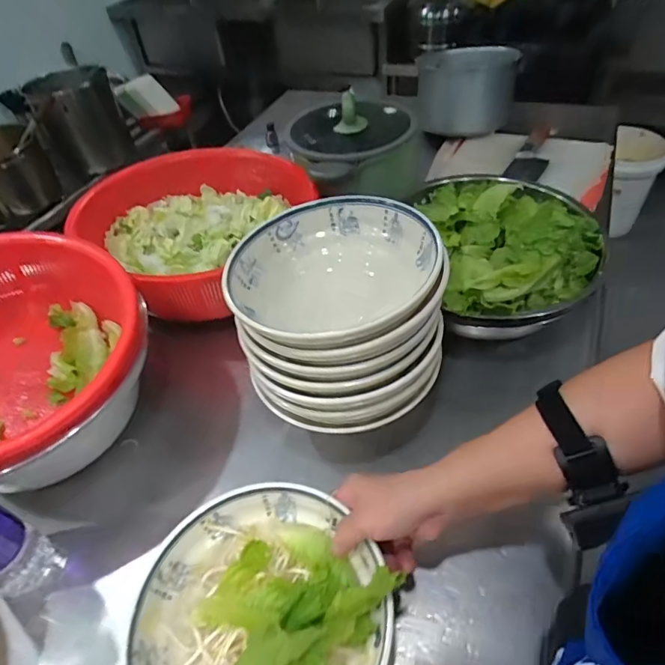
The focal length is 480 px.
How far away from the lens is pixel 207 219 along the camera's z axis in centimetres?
82.9

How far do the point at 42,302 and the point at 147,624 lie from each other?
47.7 cm

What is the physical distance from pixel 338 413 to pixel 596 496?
231 millimetres

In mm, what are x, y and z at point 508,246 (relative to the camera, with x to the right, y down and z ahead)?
(232, -114, 636)

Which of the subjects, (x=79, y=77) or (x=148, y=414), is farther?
(x=79, y=77)

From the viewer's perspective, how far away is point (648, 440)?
355 millimetres

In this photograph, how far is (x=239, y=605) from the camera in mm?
409

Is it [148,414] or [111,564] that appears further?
[148,414]

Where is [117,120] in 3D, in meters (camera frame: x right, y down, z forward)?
(-0.900, -0.891, 2.024)

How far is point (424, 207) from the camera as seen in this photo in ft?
2.441

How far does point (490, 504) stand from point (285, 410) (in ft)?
0.716

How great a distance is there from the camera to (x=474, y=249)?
661 mm

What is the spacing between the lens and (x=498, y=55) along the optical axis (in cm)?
103.0

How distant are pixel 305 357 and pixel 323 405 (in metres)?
0.066

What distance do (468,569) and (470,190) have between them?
1.733 ft

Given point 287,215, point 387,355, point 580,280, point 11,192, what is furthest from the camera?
point 11,192

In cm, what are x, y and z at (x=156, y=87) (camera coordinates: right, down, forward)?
(-80.0, -110.9, 218.8)

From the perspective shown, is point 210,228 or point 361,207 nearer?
point 361,207

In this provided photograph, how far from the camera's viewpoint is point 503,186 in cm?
71.9

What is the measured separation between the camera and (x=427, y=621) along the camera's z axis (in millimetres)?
446

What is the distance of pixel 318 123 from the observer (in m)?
0.856

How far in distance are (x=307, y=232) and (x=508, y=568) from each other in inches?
16.25

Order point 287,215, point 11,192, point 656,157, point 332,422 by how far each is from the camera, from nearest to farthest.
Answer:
point 332,422
point 287,215
point 11,192
point 656,157
